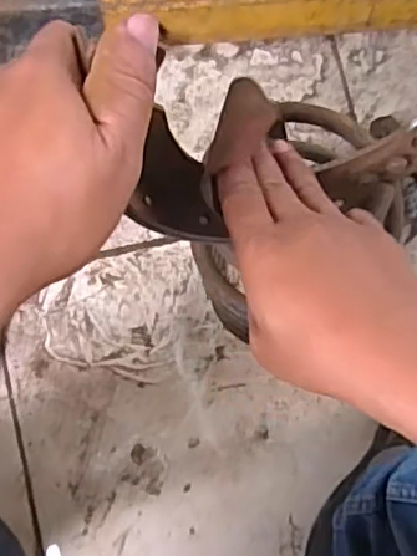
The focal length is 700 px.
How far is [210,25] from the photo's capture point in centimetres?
60.8

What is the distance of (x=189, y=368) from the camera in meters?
0.699

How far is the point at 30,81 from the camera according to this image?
0.818ft

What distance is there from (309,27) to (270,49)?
127 mm

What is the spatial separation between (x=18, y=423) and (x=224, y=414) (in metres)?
0.202

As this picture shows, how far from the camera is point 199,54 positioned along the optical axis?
744 millimetres

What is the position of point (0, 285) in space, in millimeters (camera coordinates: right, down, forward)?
(-67, 2, 230)

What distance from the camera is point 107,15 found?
0.574 meters

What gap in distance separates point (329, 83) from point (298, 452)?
38.2 centimetres

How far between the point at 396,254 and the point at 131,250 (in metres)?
0.433

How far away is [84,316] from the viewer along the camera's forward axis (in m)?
0.705

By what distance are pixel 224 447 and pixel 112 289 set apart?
192 millimetres

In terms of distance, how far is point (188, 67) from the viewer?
738 millimetres

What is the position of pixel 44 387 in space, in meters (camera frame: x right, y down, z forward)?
(-0.161, 0.107, 0.696)

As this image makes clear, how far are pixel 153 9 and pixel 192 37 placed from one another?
2.35 inches

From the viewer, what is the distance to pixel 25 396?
695mm

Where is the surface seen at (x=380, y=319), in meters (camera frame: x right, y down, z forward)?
(0.071, 0.017, 0.288)

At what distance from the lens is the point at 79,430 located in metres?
0.688
